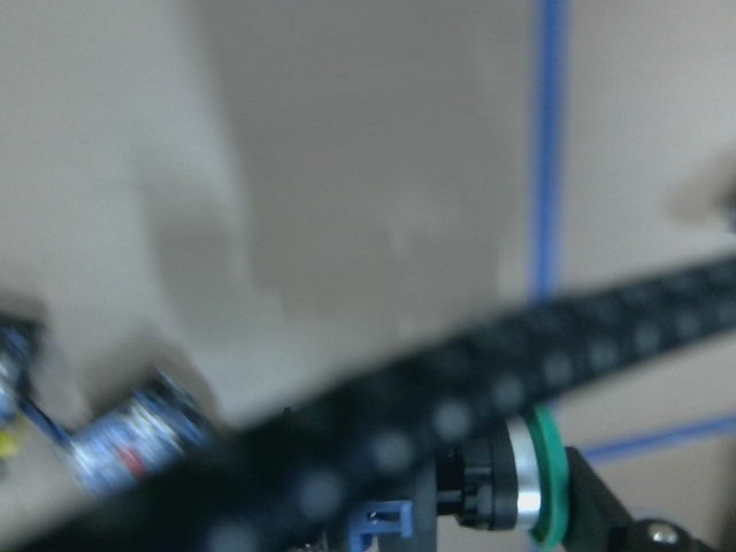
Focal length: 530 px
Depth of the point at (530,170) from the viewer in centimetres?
Its depth is about 20.4 centimetres.
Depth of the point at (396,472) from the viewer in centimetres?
Its depth is about 14.0 centimetres.
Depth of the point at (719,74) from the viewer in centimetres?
Its depth is about 20.5 centimetres.
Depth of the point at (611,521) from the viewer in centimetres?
Its depth is about 10.6 centimetres.
